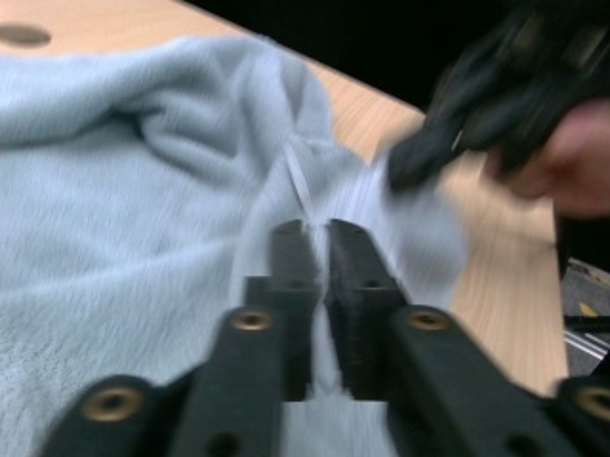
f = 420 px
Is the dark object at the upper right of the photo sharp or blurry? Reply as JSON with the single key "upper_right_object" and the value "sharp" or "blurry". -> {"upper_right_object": "blurry"}
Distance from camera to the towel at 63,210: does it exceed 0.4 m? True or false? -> False
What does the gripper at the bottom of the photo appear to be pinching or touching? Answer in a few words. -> Pale blue fabric
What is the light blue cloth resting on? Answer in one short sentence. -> The light blue cloth is resting on a light wood-coloured surface.
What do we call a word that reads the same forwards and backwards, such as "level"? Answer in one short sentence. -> A word that reads the same in both directions is called a palindrome.
